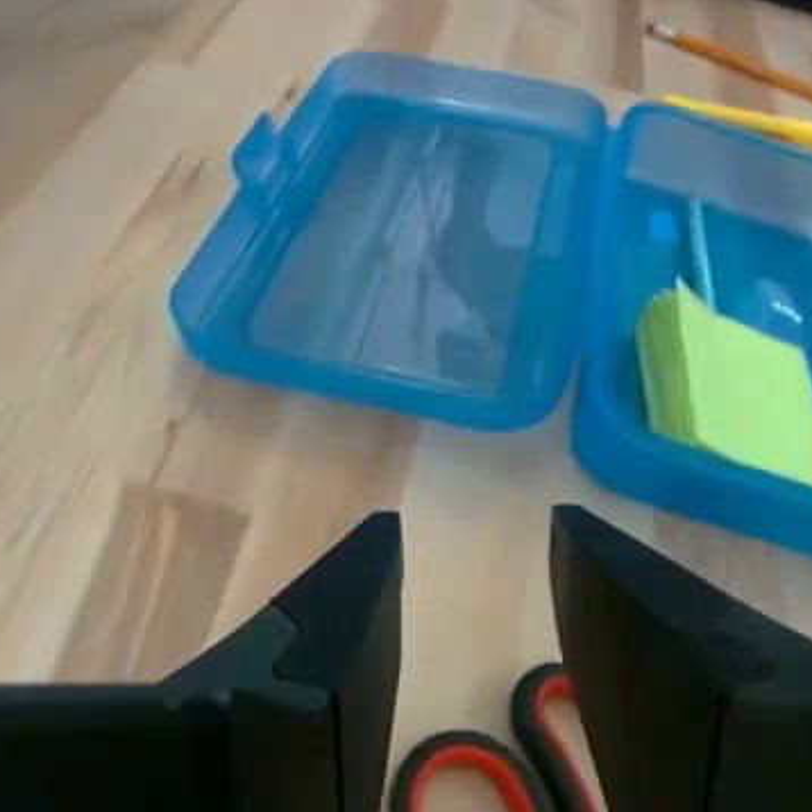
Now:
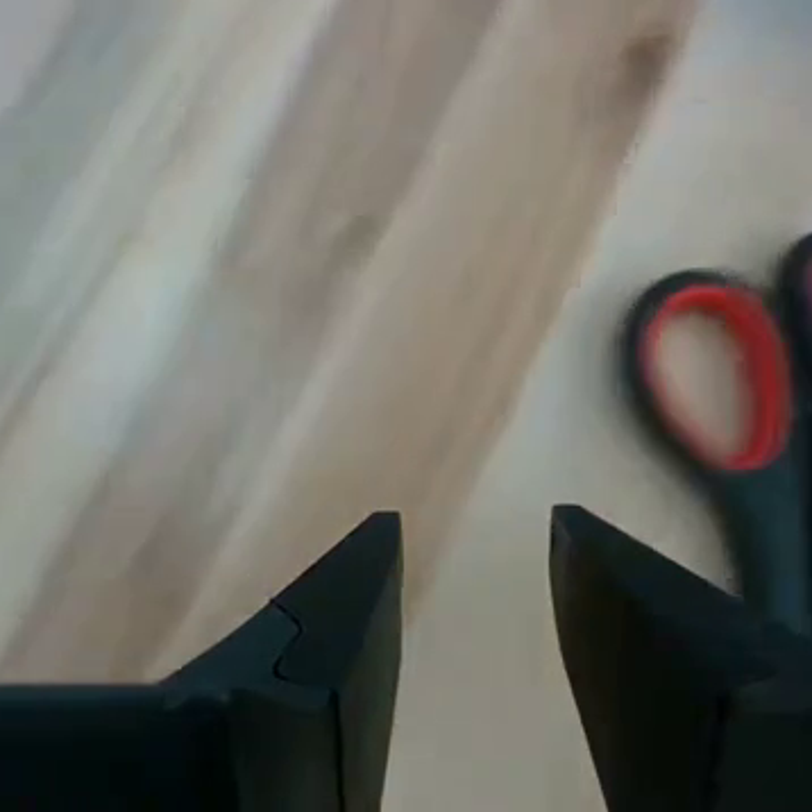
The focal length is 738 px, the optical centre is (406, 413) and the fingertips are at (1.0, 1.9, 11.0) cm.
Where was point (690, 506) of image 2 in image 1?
out of view
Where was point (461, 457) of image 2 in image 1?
out of view
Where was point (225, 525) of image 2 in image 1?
out of view
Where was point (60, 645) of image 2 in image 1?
out of view
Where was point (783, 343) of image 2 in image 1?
[536, 782]
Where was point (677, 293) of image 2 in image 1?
[441, 751]
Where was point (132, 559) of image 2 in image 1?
out of view
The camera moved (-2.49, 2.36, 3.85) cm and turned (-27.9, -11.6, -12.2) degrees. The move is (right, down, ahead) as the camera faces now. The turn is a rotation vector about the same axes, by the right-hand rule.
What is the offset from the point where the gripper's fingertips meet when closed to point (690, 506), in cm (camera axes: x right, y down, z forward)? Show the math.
Same point in image 1: out of view, so can't triangulate
Depth ≈ 17.6 cm
Right of the camera = (x - centre x) * depth / focal length = (690 - 406) * 17.6 / 738 = 6.8 cm
Down from the camera = (y - centre y) * depth / focal length = (506 - 413) * 17.6 / 738 = 2.2 cm
From the fingertips = (right, down, depth) - fingertips = (6.8, 2.2, 17.6) - (1.0, 1.9, 11.0) = (5.8, 0.3, 6.6) cm
Between the fingers? no
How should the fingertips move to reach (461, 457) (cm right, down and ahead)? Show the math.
Same point in image 1: out of view, so can't triangulate
Depth ≈ 17.0 cm
Right of the camera = (x - centre x) * depth / focal length = (461 - 406) * 17.0 / 738 = 1.3 cm
Down from the camera = (y - centre y) * depth / focal length = (457 - 413) * 17.0 / 738 = 1.0 cm
From the fingertips = (right, down, depth) - fingertips = (1.3, 1.0, 17.0) - (1.0, 1.9, 11.0) = (0.3, -0.9, 6.0) cm
Between the fingers? no
